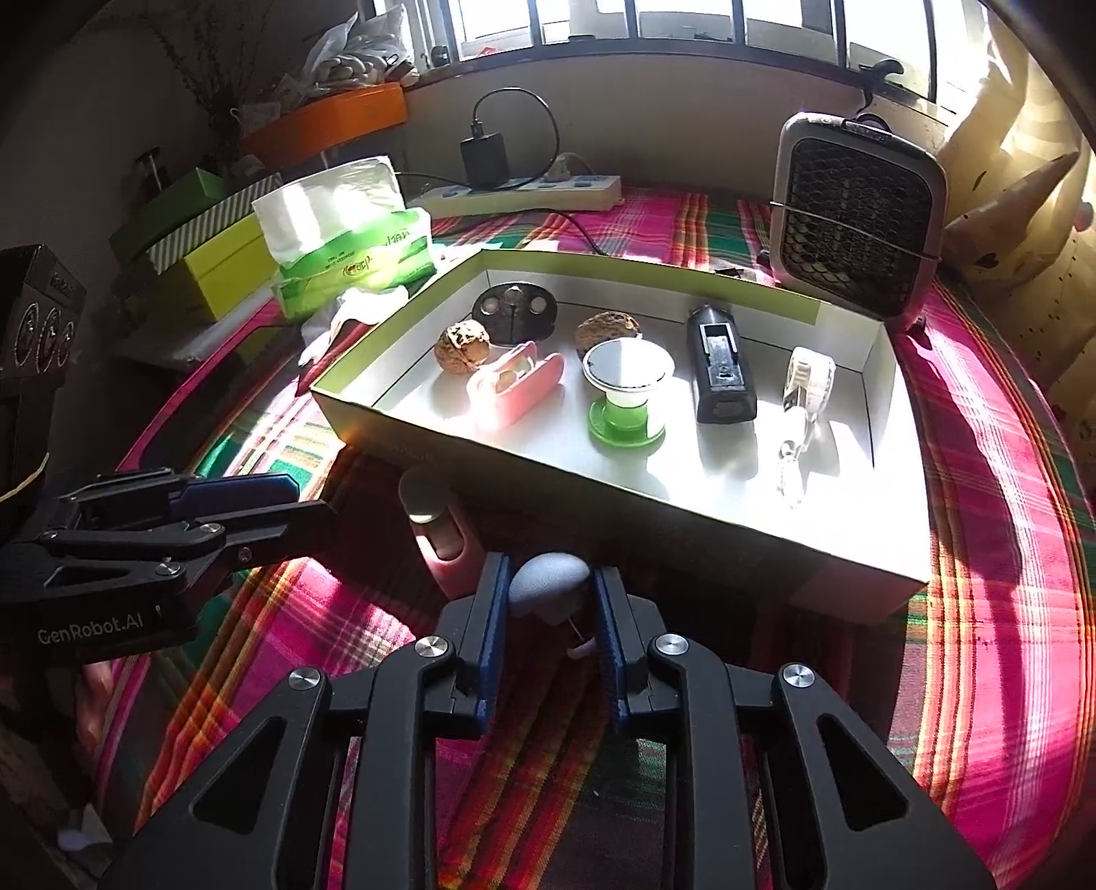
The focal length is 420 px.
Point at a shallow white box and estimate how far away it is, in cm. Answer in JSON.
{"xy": [854, 505], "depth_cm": 13.3}
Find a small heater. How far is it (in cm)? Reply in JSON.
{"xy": [857, 199], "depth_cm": 15.7}
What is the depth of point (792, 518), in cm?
13.5
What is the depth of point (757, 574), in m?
0.114
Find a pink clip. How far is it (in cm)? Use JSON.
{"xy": [515, 381], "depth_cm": 18.5}
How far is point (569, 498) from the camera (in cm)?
12.7
